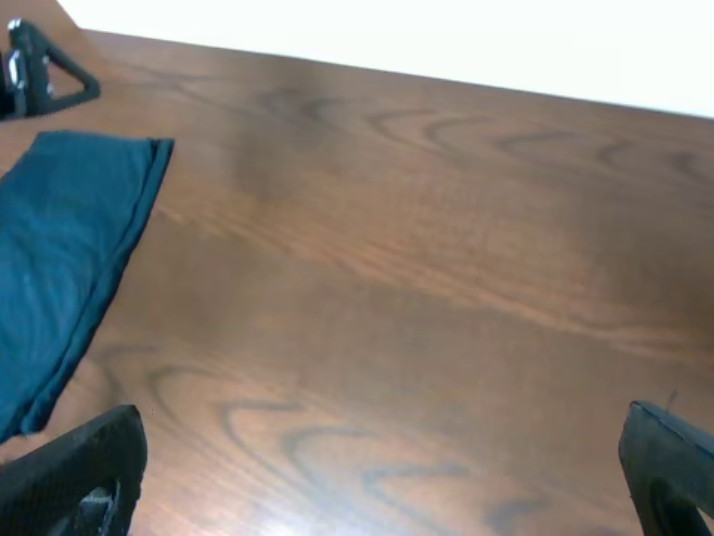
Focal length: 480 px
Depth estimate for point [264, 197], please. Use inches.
28.4 inches
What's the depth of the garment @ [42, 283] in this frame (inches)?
28.9 inches
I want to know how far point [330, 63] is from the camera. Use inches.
32.1 inches
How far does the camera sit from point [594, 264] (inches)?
22.4 inches
